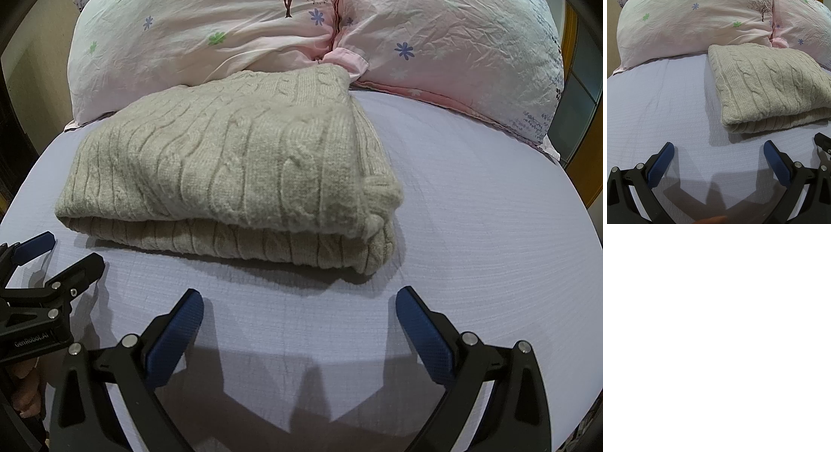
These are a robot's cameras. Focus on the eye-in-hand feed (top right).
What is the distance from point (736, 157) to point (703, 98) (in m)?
0.086

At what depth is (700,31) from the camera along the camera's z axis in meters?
0.203

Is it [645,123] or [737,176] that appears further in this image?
[645,123]

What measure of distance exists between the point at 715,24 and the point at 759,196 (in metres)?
0.317

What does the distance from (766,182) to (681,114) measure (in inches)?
4.78

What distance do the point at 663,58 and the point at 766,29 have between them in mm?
307

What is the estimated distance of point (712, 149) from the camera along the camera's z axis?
3.96 inches

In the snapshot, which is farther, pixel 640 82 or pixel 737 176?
pixel 640 82

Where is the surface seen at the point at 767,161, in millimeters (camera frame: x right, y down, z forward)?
(49, 50, 93)

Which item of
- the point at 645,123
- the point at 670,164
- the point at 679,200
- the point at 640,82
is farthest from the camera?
the point at 640,82

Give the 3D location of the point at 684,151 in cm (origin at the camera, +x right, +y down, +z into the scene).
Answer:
(-3.5, 4.0, 10.1)

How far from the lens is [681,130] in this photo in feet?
0.378

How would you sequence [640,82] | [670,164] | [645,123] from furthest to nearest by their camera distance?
[640,82]
[645,123]
[670,164]

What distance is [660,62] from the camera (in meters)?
0.225

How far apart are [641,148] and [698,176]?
0.256 feet

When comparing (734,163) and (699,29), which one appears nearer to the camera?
(734,163)

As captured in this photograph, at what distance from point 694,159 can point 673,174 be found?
2.8cm

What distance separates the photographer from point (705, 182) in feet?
0.271

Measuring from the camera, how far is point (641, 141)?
10.5 centimetres

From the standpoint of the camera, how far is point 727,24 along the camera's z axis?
198mm

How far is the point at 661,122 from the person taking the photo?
0.398 ft

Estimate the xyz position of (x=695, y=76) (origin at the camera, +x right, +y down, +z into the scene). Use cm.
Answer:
(-4.0, -6.0, 17.3)

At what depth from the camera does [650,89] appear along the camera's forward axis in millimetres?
162
